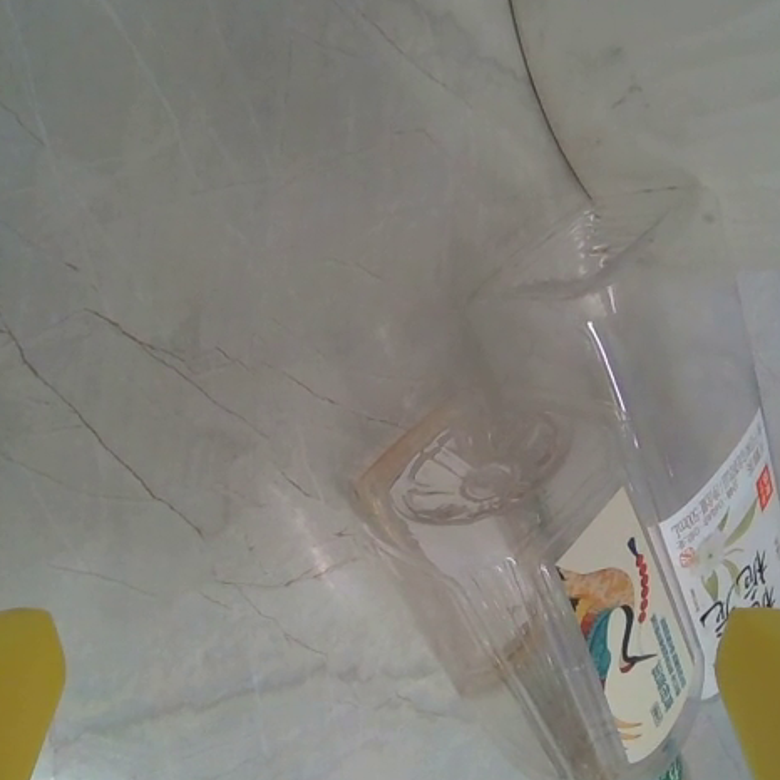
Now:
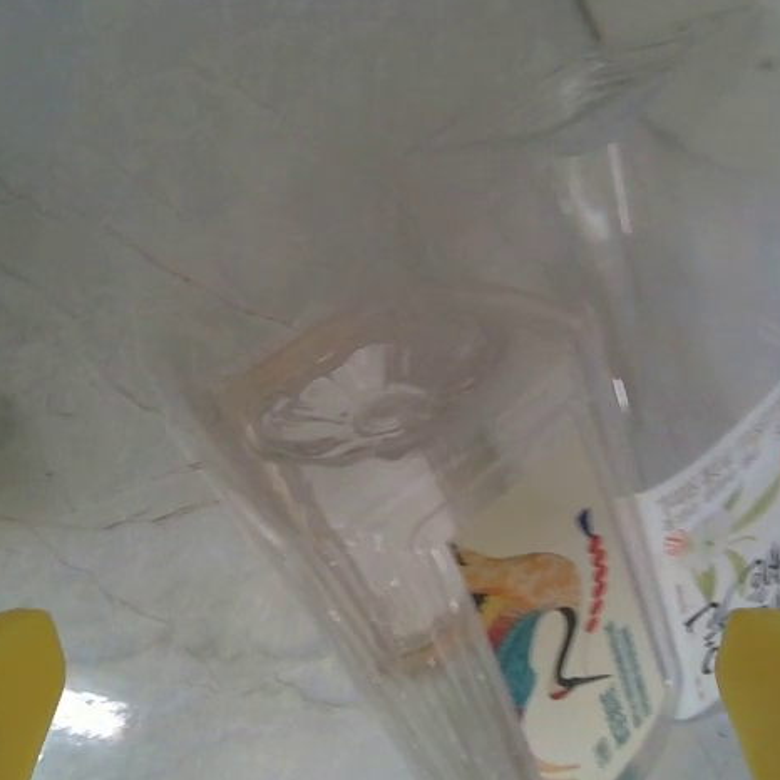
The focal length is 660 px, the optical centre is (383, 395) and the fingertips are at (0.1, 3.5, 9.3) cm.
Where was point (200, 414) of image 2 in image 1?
[346, 496]
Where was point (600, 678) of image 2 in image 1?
[650, 657]
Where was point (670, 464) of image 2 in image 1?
[677, 499]
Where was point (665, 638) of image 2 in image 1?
[689, 628]
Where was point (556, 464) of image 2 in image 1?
[612, 508]
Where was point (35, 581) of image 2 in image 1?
[242, 628]
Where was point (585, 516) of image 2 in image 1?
[632, 542]
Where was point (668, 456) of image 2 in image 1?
[676, 494]
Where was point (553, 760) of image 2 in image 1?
[625, 719]
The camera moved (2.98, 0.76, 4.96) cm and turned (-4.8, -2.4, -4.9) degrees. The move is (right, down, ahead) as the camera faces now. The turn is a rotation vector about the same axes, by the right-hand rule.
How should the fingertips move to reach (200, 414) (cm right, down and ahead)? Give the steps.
Same point in image 1: (346, 496)
Lens distortion: small
Without the rotation = (346, 496) rotated by (4.8, 2.4, 4.9) degrees = (368, 438)
Disparity in x = 368 − 200 = 168 px
Pixels from centre = 368 − 383 = -15 px
Depth = (focal length × move right − pixels from centre × move ahead) / disparity = (660 × 2.98 − (-15) × 4.96) / 168 = (1966.8 − (-74.4)) / 168 = 2041.2 / 168 = 12.2 cm
Right of the camera = (x − centre x) × depth / focal length = (200 − 383) × 12.2 / 660 = -3.4 cm
Down from the camera = (y − centre y) × depth / focal length = (414 − 395) × 12.2 / 660 = 0.4 cm
From the fingertips = (right, down, depth) − fingertips = (-3.4, 0.4, 12.2) − (0.1, 3.5, 9.3) = (-3.5, -3.1, 2.9) cm
Between the fingers? no
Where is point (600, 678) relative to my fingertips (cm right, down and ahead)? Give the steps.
Same point in image 1: (650, 657)
Lens distortion: small
Without the rotation = (650, 657) rotated by (4.8, 2.4, 4.9) degrees = (653, 621)
Disparity in y = 621 − 678 = -57 px
Pixels from centre = 621 − 395 = 226 px
Depth = (focal length × move down − pixels from centre × move ahead) / disparity = (660 × 0.76 − 226 × 4.96) / (-57) = (501.6 − 1120.96) / (-57) = -619.36 / (-57) = 10.9 cm
Right of the camera = (x − centre x) × depth / focal length = (600 − 383) × 10.9 / 660 = 3.6 cm
Down from the camera = (y − centre y) × depth / focal length = (678 − 395) × 10.9 / 660 = 4.7 cm
From the fingertips = (right, down, depth) − fingertips = (3.6, 4.7, 10.9) − (0.1, 3.5, 9.3) = (3.5, 1.2, 1.6) cm
Between the fingers? maybe
